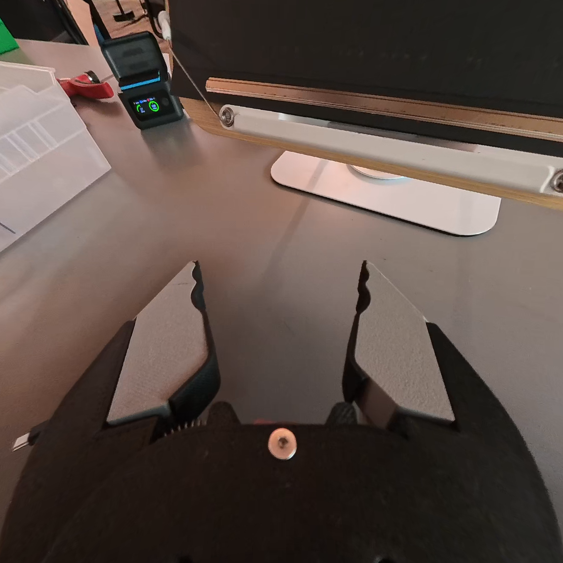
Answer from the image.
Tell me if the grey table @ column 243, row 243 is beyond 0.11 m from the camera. yep
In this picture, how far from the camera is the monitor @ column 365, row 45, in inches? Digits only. 4.8
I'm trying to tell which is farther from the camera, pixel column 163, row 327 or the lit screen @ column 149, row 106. lit screen @ column 149, row 106
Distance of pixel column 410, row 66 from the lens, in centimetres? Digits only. 11.8
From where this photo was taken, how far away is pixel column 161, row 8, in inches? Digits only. 70.1
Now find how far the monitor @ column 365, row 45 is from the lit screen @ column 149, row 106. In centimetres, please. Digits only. 35.1
